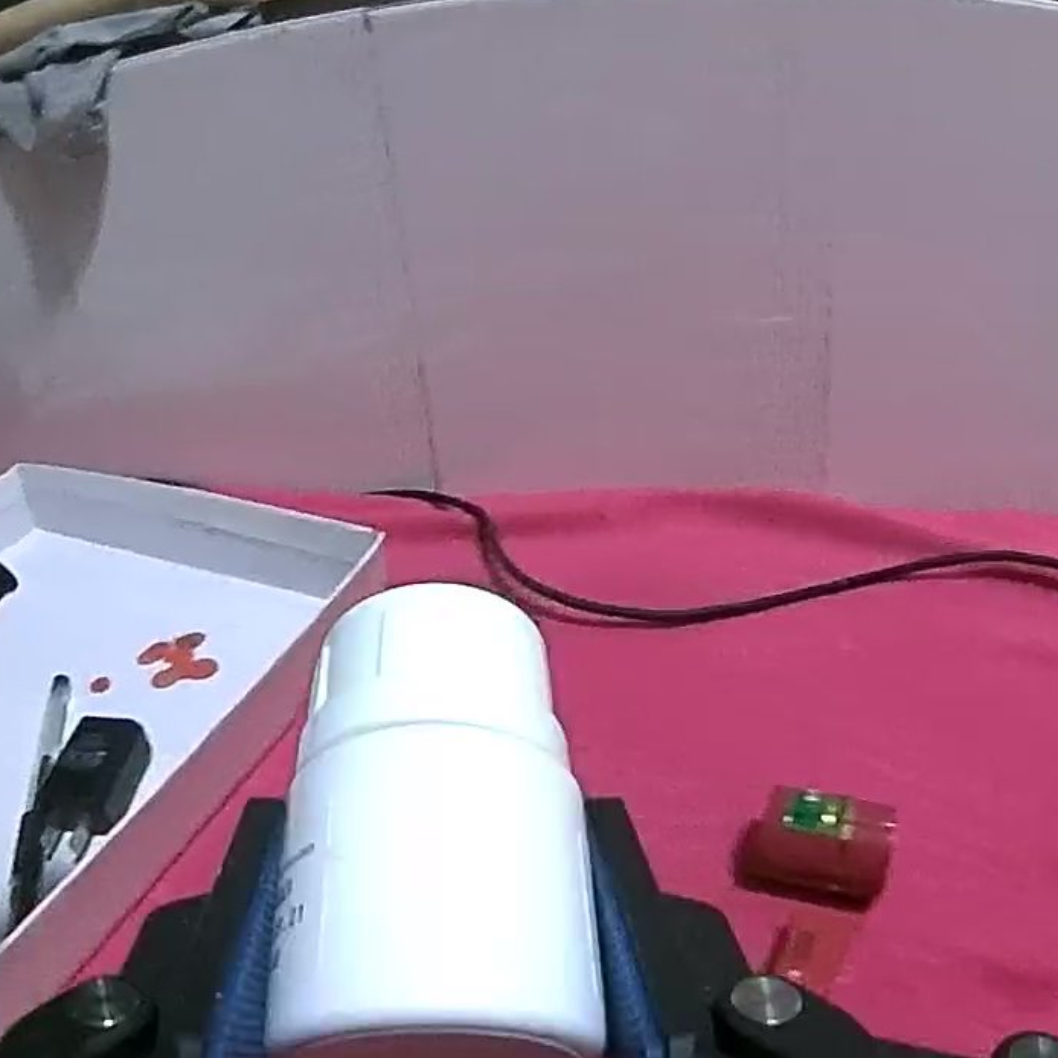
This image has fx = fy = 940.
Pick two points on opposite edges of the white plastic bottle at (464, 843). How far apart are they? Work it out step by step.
True span ≈ 3.3 cm
Endpoints: (282, 843), (587, 843)
Apparent span = 587 - 282 = 305 px
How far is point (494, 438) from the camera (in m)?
0.464
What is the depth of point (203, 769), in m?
0.302
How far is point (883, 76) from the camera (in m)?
0.319
